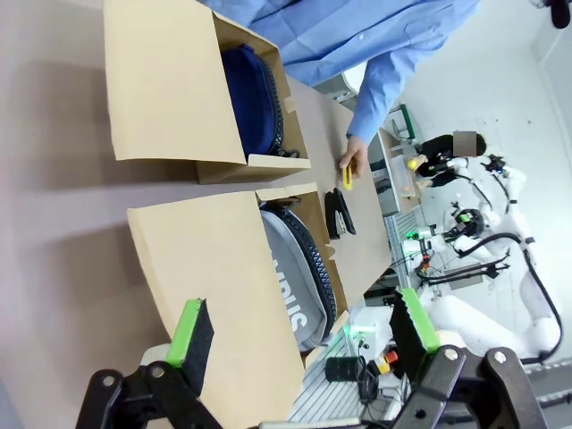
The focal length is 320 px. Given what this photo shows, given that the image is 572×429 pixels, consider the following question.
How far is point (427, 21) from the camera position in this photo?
2.011 feet

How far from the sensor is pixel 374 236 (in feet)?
3.445

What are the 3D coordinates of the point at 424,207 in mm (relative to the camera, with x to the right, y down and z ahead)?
(1321, -110, 2915)

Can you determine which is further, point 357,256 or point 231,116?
point 357,256

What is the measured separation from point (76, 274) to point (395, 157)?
2151 mm

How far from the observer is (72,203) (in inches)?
10.83

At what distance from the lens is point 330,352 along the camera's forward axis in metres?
0.926

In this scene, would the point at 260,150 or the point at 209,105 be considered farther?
the point at 260,150

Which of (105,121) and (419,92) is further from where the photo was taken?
(419,92)

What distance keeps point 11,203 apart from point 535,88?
363.3cm

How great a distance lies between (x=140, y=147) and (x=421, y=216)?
3.044 metres

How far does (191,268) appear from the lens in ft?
0.840

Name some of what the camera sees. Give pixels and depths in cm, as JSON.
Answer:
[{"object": "grey pouch", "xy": [300, 278], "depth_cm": 41.9}, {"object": "box", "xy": [180, 99], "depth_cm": 29.9}]

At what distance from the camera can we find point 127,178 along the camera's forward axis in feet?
1.106

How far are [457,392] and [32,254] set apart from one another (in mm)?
321

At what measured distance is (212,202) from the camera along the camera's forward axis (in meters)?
0.306

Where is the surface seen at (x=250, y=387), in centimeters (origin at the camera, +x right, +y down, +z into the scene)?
(-3.2, 15.4, 26.8)

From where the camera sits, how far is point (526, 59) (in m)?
2.279
